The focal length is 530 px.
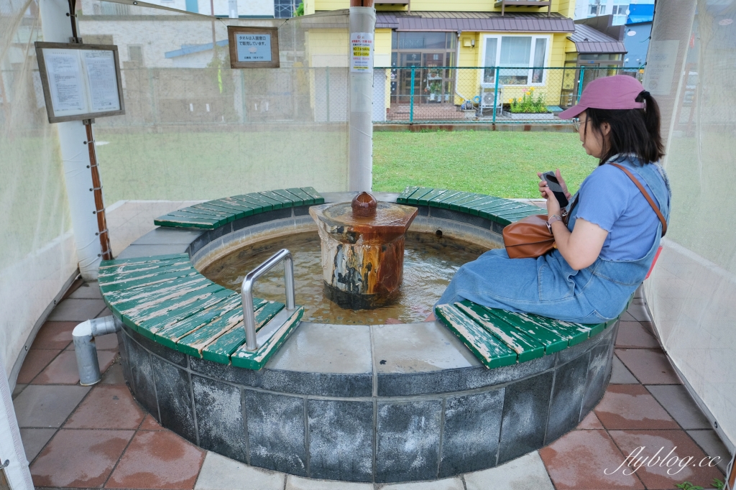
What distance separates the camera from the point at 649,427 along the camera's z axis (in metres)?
2.82

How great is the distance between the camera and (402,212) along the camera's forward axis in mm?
4180

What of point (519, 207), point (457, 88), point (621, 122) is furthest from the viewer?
point (457, 88)

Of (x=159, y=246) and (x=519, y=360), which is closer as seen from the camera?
(x=519, y=360)

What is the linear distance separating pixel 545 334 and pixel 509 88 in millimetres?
17450

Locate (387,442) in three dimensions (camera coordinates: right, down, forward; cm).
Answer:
(9, 90, 239)

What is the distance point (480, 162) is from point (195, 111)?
6.72 metres

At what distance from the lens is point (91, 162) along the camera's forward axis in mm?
4398

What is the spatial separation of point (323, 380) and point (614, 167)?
1.54 metres

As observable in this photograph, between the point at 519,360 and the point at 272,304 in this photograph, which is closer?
the point at 519,360

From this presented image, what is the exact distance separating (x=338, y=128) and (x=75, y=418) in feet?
14.8

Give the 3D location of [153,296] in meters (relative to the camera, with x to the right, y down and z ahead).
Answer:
(-1.21, 0.29, 2.96)

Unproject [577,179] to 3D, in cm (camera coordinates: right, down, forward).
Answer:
(375, -116, 943)

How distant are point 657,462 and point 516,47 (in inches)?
740

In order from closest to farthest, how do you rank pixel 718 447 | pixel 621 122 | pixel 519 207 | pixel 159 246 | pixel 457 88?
1. pixel 621 122
2. pixel 718 447
3. pixel 159 246
4. pixel 519 207
5. pixel 457 88

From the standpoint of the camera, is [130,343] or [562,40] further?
[562,40]

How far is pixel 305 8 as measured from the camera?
1633 centimetres

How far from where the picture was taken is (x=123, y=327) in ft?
9.51

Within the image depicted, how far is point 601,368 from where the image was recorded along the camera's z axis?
296 cm

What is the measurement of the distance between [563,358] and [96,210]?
392 centimetres

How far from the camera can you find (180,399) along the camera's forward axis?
2.62m

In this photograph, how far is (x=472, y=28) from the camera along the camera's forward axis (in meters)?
18.1

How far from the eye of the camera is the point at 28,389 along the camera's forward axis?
3.09 m
